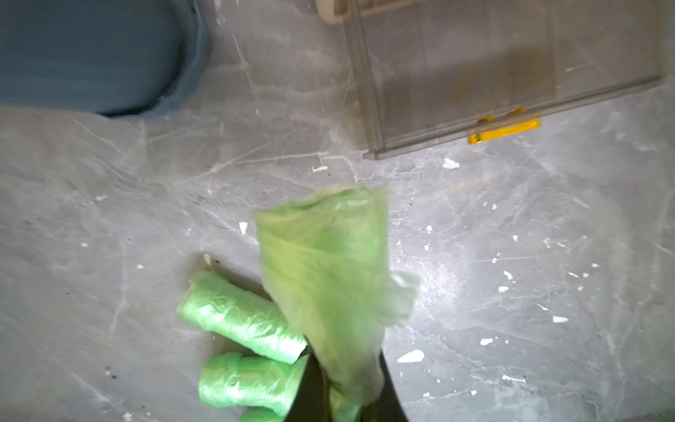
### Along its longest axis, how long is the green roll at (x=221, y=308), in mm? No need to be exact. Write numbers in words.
one hundred five millimetres

